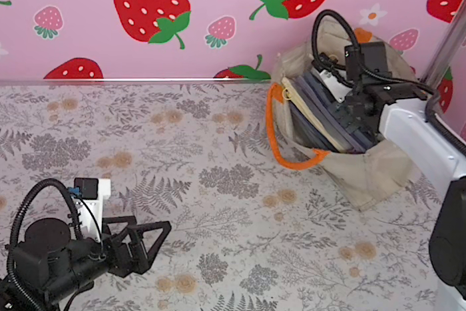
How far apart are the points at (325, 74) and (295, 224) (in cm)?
30.8
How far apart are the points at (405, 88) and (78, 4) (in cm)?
71.5
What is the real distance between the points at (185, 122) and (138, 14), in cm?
27.6
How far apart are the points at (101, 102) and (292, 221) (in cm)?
53.6
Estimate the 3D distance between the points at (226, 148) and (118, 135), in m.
0.253
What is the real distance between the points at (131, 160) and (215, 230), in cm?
24.6
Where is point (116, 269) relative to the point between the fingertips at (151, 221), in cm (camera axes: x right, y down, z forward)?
-4.6, 5.3, -8.0
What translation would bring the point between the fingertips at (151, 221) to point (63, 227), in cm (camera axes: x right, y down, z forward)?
-10.6, -2.0, -14.9
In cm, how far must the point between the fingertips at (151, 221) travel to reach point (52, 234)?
19.9
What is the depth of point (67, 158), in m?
1.093
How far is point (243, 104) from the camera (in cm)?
120.2
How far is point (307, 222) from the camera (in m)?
0.992
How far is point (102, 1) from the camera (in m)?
1.101
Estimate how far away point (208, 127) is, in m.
1.147
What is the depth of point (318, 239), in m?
0.967
